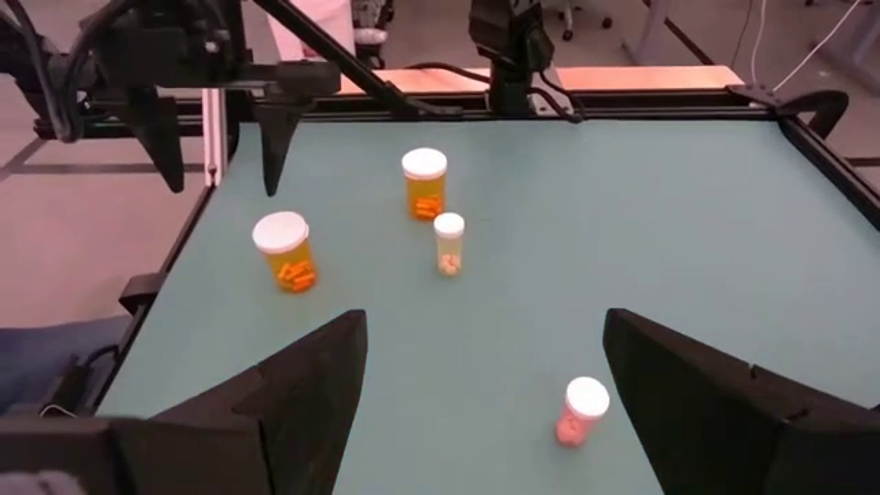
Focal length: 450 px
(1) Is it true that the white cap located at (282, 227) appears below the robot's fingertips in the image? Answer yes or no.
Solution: No.
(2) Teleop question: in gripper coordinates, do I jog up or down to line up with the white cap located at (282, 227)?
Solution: Down.
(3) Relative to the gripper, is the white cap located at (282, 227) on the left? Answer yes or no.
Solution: Yes.
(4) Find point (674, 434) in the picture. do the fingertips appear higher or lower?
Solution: Higher.
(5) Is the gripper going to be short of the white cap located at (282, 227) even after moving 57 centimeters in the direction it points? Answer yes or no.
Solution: No.
